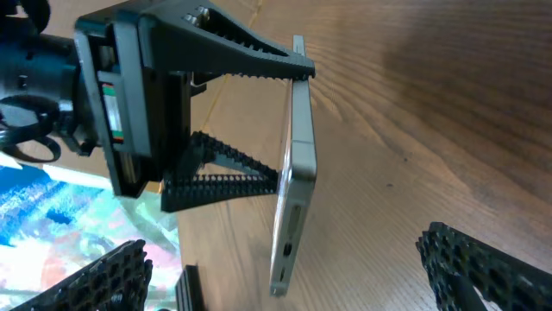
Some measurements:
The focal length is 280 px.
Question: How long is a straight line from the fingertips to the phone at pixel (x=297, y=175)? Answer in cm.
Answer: Approximately 3.1 cm.

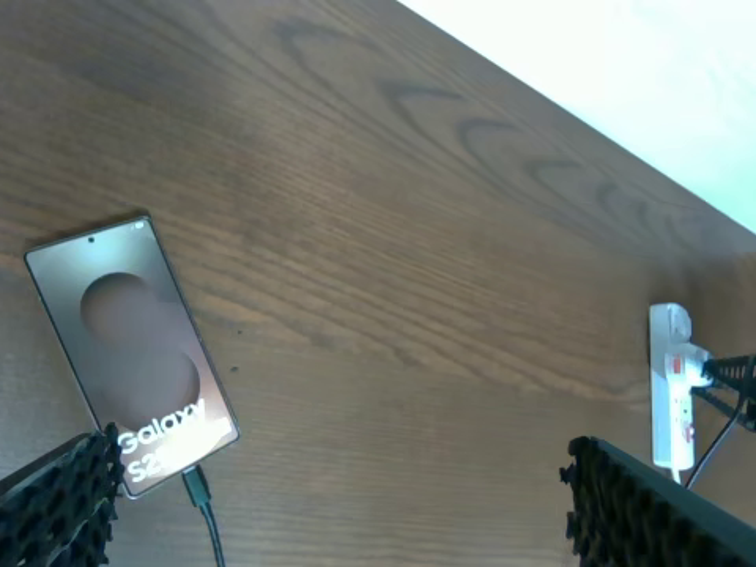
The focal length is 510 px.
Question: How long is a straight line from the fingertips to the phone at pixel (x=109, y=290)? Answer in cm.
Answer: Approximately 27.2 cm.

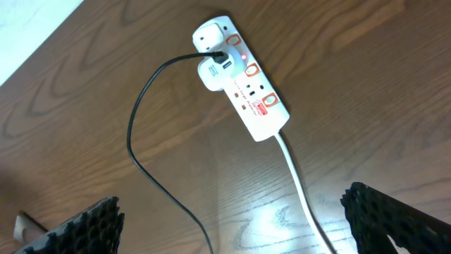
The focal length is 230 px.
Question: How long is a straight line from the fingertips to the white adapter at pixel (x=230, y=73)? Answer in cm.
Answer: Approximately 26.1 cm.

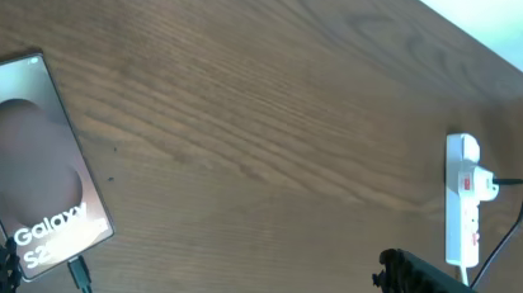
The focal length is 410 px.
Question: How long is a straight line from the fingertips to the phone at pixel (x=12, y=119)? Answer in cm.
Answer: Approximately 26.9 cm.

